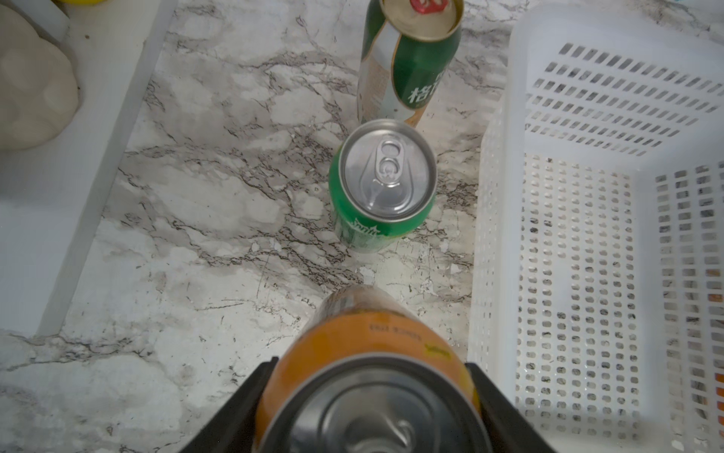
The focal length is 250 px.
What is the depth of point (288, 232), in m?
0.235
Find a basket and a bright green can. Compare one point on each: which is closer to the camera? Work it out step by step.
Basket: pixel (597, 342), depth ~ 25.1 cm
Bright green can: pixel (383, 170), depth ~ 13.5 cm
Comparison: 13.5 < 25.1
Answer: bright green can
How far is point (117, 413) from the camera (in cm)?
19.7
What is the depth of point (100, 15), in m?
0.228
